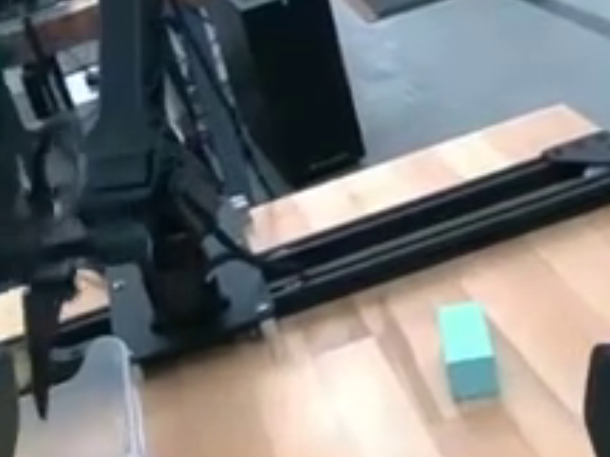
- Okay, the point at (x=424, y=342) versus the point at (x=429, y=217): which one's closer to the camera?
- The point at (x=424, y=342), it seems.
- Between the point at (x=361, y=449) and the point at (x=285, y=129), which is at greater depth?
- I'd go with the point at (x=285, y=129).
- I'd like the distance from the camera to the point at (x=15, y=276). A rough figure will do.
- 19 in or so.
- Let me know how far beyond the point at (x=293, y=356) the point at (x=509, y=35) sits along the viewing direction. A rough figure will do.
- I'd say 106 in.
